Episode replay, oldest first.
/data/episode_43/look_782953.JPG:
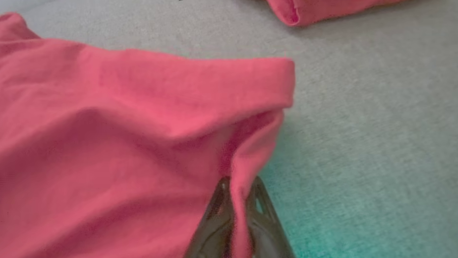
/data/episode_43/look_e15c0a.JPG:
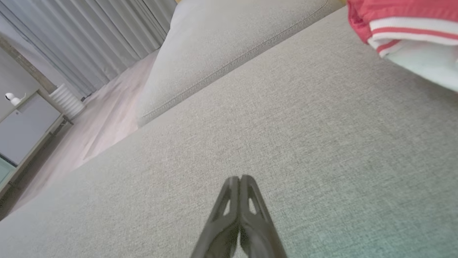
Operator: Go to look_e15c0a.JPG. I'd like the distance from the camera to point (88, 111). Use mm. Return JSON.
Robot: {"answer_mm": 2952}
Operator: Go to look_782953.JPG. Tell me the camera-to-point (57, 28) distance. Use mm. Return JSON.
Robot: {"answer_mm": 248}
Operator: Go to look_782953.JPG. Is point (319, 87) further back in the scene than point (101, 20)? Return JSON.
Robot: {"answer": false}
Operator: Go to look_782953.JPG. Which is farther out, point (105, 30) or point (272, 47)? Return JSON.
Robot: {"answer": "point (105, 30)"}
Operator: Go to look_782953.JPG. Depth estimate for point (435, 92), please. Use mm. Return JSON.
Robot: {"answer_mm": 138}
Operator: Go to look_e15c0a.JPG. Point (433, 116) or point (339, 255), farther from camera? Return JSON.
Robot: {"answer": "point (433, 116)"}
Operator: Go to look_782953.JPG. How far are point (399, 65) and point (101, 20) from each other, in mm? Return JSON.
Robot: {"answer_mm": 251}
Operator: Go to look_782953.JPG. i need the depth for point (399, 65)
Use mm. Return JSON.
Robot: {"answer_mm": 156}
